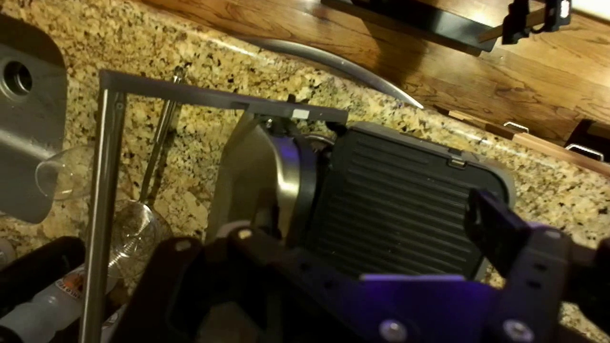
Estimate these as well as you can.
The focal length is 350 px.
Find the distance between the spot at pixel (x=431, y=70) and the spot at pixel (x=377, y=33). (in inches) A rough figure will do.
About 10 in
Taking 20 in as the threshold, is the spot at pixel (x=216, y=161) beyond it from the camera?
Yes
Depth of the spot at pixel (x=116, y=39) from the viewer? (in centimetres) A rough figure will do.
About 58 cm
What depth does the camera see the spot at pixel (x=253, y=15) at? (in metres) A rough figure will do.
About 1.45 m
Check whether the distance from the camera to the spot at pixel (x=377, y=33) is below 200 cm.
Yes
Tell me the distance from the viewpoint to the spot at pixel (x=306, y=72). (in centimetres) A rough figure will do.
About 54 cm
